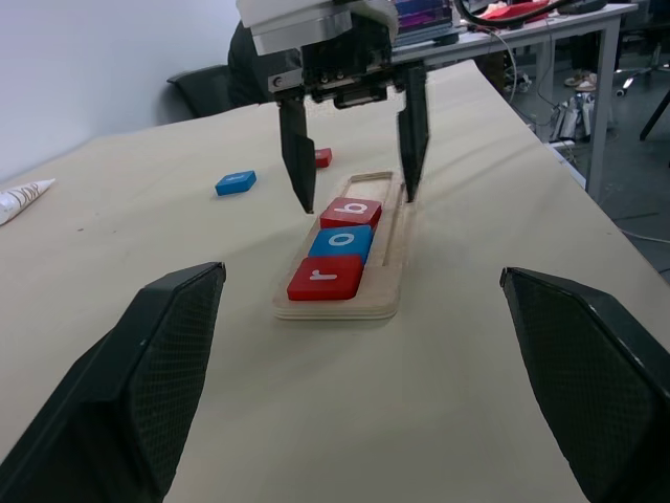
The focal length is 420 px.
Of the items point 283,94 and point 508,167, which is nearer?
point 283,94

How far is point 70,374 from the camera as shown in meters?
0.060

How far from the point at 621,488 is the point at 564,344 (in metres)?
0.024

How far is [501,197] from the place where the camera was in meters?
0.263

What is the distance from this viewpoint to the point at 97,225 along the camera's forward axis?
0.379 meters

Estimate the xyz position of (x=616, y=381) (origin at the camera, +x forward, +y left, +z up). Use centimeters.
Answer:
(6.3, -4.4, -2.0)

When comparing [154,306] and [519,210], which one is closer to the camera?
[154,306]

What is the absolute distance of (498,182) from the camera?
281 millimetres

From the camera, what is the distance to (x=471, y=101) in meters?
0.476

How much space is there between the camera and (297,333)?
7.52 inches

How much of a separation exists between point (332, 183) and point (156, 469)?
0.292m

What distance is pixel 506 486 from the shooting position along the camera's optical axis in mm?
100

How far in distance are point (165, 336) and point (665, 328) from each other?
17.0cm

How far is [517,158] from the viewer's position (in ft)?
1.026

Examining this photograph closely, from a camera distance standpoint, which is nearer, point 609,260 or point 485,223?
point 609,260

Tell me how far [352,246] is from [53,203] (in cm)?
43.0

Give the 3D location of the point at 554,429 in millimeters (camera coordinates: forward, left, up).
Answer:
(79, -43, -34)
